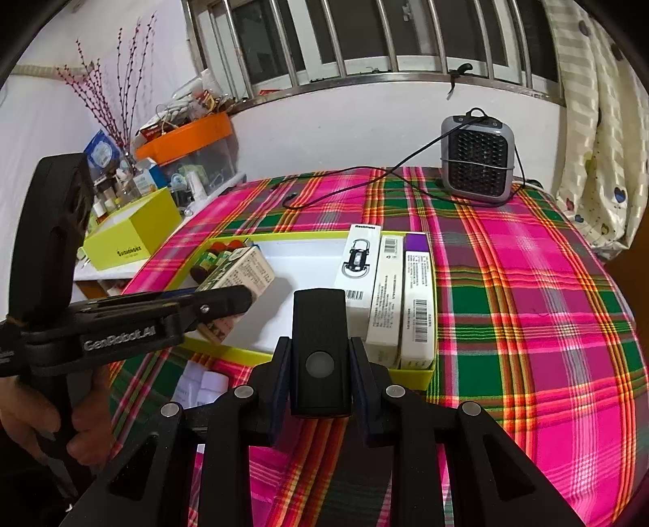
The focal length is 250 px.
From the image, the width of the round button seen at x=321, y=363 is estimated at 1.3 cm.
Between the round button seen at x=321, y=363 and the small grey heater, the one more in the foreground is the round button.
